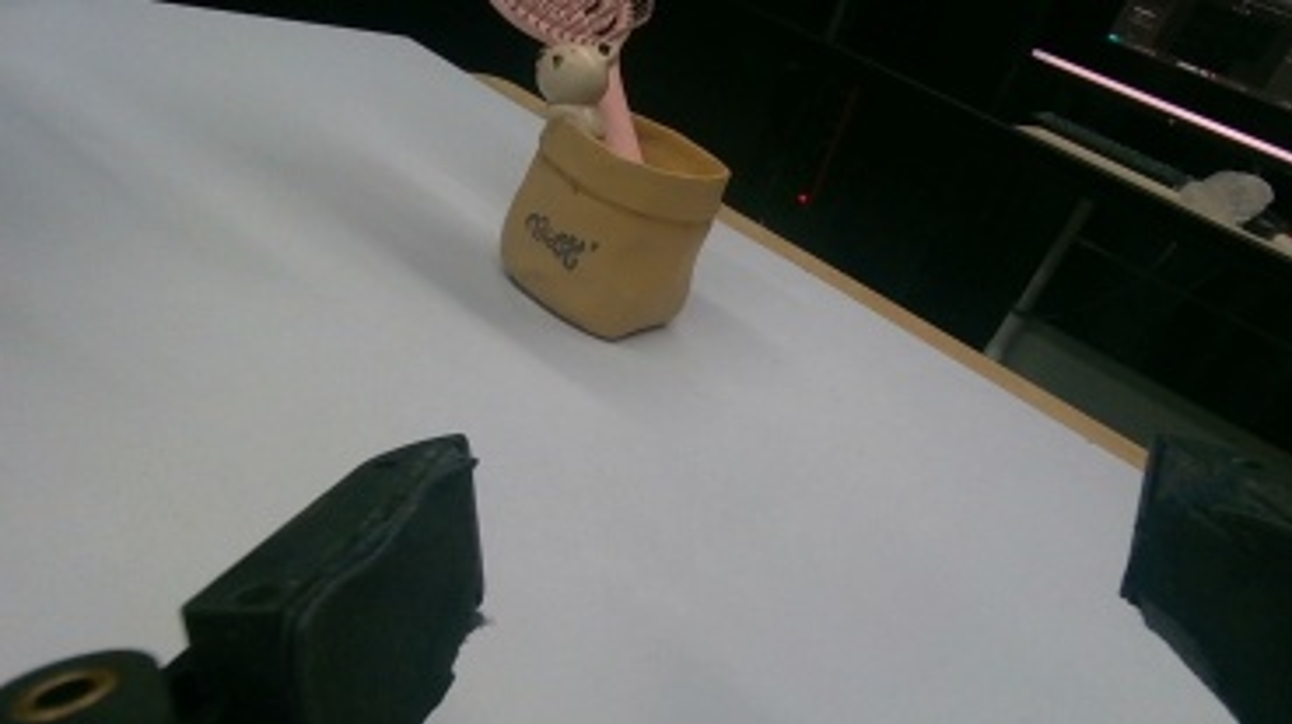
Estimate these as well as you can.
The true width of the tan pot is 76 mm.
The picture puts the tan pot at a depth of 296 mm.
